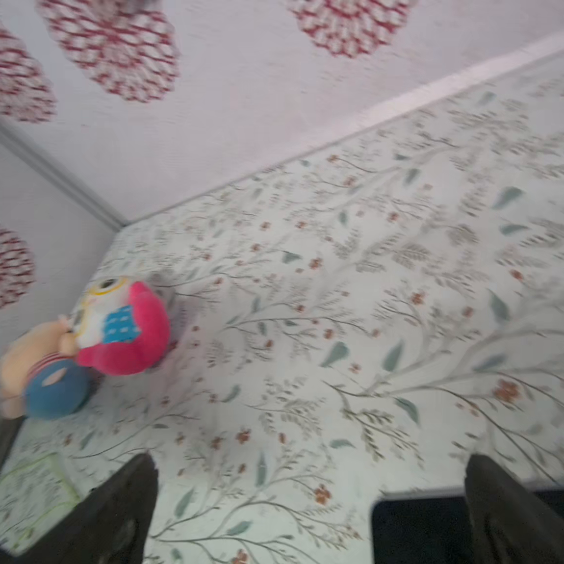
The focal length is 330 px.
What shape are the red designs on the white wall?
Round

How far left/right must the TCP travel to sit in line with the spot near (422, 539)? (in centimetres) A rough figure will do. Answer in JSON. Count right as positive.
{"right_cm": 7}

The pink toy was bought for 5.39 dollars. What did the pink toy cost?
5.39 dollars

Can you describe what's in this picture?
Two plush toys, one pink and one tan and blue, sit at the left of a white surface with a leaf and flower print, with a flat black object at the bottom right and a white wall with red designs behind.

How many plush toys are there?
Two

